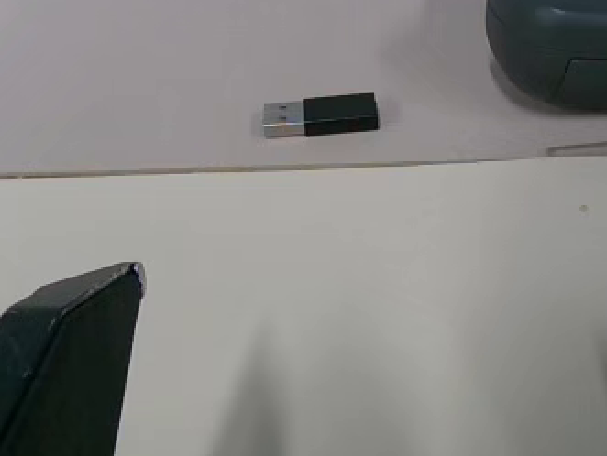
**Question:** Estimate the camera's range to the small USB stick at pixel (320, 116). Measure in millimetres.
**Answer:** I'd estimate 211 mm.

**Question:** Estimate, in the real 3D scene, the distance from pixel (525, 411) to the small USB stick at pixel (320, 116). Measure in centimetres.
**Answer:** Close to 10.8 cm.

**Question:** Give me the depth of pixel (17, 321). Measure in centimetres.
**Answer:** It's roughly 7.6 cm from the lens.

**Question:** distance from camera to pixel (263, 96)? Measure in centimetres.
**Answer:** Approximately 23.0 cm.

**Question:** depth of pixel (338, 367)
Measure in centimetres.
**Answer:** The camera is 14.8 cm from pixel (338, 367).

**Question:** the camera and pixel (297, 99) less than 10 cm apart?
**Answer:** nope

